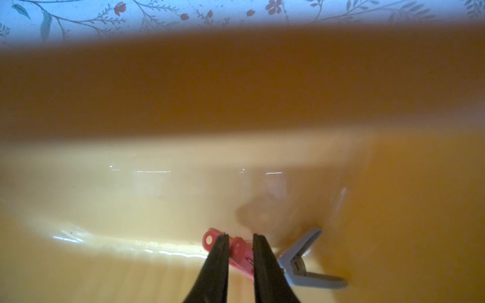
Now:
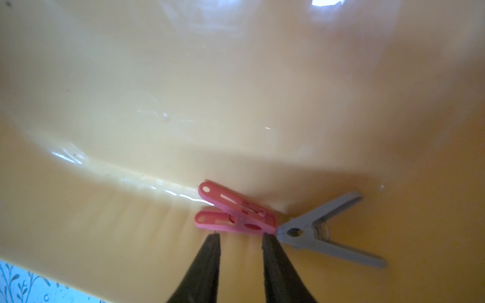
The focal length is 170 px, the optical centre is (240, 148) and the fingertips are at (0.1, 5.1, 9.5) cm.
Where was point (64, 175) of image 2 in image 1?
[62, 254]
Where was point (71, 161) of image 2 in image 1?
[69, 240]
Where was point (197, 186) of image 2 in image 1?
[197, 239]
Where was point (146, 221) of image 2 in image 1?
[144, 287]
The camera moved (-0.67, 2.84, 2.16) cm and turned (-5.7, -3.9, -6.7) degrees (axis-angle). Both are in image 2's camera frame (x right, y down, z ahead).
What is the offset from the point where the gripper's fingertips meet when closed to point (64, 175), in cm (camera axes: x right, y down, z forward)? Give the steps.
Same point in image 1: (62, 254)
Lens distortion: small, but non-square pixels can throw off triangulation
Depth ≈ 13.1 cm
Right of the camera ≈ -13.7 cm
Down from the camera ≈ 2.0 cm
Offset = (right, down, depth) - fingertips = (-13.7, 2.0, 13.1) - (0.1, 5.1, 9.5) = (-13.8, -3.1, 3.6) cm
Would the fingertips close on that exact spot? no
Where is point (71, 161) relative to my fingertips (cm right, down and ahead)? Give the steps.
Same point in image 1: (69, 240)
Lens distortion: small, but non-square pixels can throw off triangulation
Depth ≈ 13.6 cm
Right of the camera = (x - centre x) × depth / focal length = (71 - 240) × 13.6 / 170 = -13.5 cm
Down from the camera = (y - centre y) × depth / focal length = (161 - 148) × 13.6 / 170 = 1.0 cm
Offset = (right, down, depth) - fingertips = (-13.5, 1.0, 13.6) - (0.1, 5.1, 9.5) = (-13.6, -4.1, 4.1) cm
Would the fingertips close on that exact spot? no
